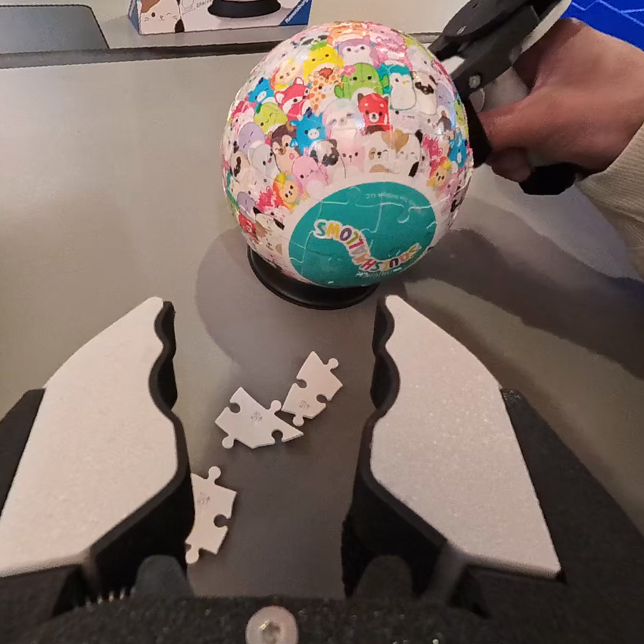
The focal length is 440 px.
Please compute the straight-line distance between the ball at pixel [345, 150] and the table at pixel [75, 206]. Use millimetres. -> 196 millimeters
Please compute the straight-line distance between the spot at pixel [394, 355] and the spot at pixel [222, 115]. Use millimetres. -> 340 millimeters
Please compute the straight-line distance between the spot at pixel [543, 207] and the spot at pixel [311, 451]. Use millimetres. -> 296 millimeters
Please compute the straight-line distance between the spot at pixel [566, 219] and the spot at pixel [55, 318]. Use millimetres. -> 383 millimeters
